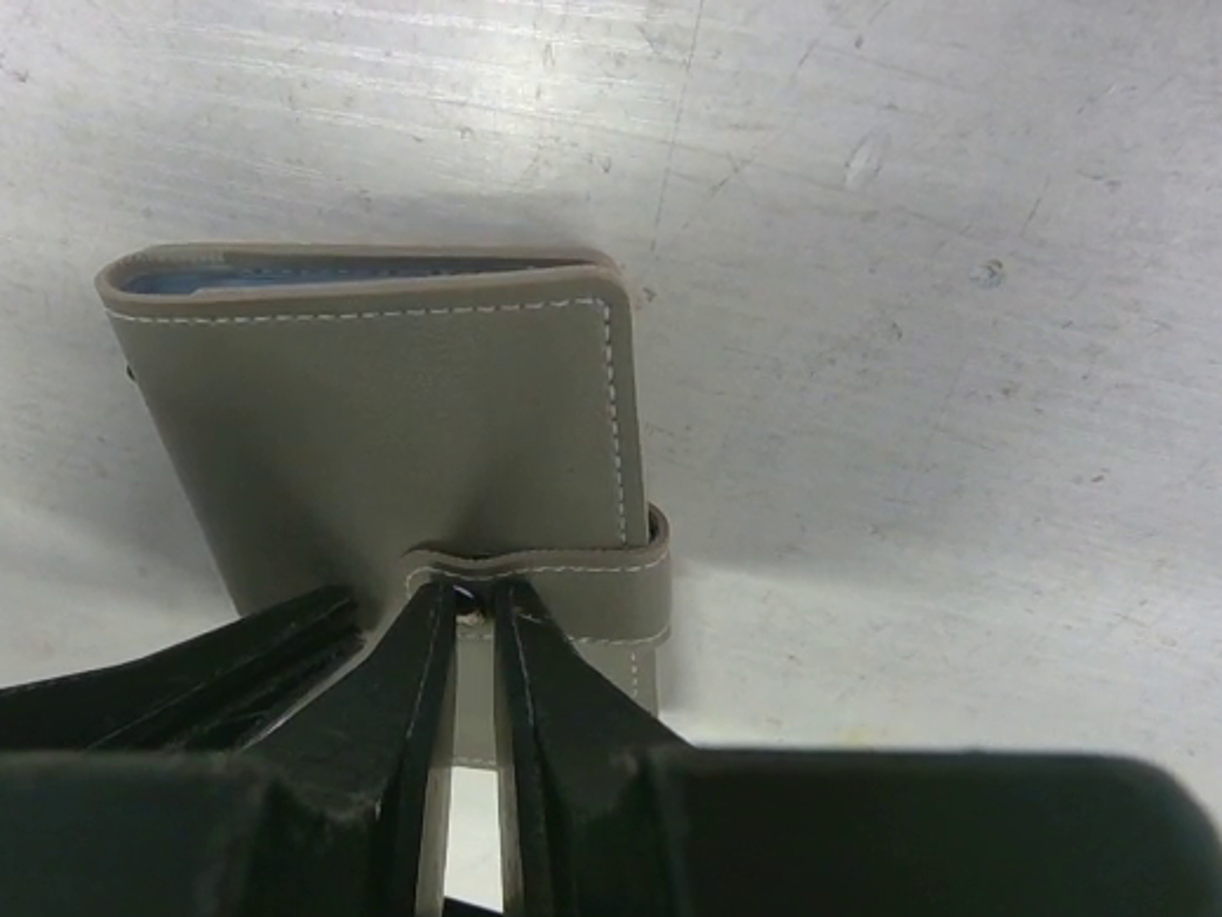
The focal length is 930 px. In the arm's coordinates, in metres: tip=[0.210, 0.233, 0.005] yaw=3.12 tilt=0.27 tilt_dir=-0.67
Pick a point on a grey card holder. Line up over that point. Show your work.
Grey card holder: at (386, 422)
Spot straight below the gripper: (495, 529)
Offset right in the picture: about -0.014 m
Offset up in the picture: about 0.032 m
Picture right, in the arm's axes = (cos(yaw), sin(yaw)) = (cos(3.12), sin(3.12)) = (-1.000, 0.022)
Picture up, in the arm's axes = (-sin(yaw), cos(yaw)) = (-0.022, -1.000)
Move = offset right * picture right + offset up * picture up = -0.014 * (-1.000, 0.022) + 0.032 * (-0.022, -1.000) = (0.013, -0.032) m
Goal = tip + move = (0.210, 0.233) + (0.013, -0.032) = (0.223, 0.201) m
Length of the move = sqrt(0.013^2 + (-0.032)^2) = 0.035 m
Lined up before moving (within 0.02 m)? 0.035 >= 0.02, so no
